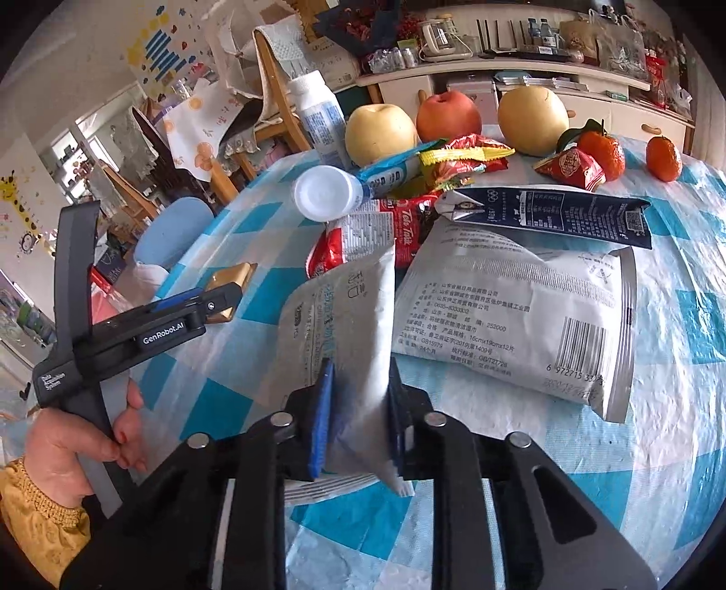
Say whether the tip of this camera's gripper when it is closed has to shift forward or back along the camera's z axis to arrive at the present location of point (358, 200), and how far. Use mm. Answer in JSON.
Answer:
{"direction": "forward", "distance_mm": 43}

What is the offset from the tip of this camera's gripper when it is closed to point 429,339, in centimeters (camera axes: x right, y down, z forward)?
(3.3, -1.6, 0.3)

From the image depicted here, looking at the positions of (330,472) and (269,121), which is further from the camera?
(269,121)

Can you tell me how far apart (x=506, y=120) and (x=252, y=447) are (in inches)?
12.83

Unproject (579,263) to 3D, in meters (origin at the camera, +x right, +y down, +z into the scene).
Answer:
(0.113, -0.017, 0.109)

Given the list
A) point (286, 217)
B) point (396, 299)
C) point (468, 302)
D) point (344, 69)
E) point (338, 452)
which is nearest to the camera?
point (338, 452)

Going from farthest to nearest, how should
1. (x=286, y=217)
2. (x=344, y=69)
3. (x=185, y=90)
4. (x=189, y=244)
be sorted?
(x=344, y=69)
(x=185, y=90)
(x=189, y=244)
(x=286, y=217)

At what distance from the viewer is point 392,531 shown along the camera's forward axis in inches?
3.65

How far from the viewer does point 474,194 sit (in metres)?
0.151

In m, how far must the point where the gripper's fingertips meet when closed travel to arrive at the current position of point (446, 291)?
0.059

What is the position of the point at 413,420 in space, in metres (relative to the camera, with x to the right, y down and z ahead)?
(0.017, 0.038, 0.078)

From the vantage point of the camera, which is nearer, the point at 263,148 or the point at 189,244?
the point at 189,244

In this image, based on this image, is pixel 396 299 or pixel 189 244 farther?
pixel 189 244

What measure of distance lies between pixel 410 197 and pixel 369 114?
0.125m

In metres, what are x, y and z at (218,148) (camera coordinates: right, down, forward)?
(-0.687, -0.723, 1.093)

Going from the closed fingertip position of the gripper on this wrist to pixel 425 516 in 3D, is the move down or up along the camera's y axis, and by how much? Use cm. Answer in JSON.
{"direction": "down", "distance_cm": 6.2}

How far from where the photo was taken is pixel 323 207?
165 mm

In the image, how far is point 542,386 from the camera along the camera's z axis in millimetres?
101

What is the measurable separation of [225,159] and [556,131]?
5.065 ft

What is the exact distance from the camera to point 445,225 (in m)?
0.167

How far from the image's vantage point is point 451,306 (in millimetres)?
132

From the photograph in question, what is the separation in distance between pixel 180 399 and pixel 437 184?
25.8 cm

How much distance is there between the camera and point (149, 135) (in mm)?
873

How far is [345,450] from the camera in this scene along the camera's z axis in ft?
0.305

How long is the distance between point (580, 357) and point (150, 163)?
161.7cm

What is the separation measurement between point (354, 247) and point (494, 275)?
0.103 m

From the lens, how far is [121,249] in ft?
7.708
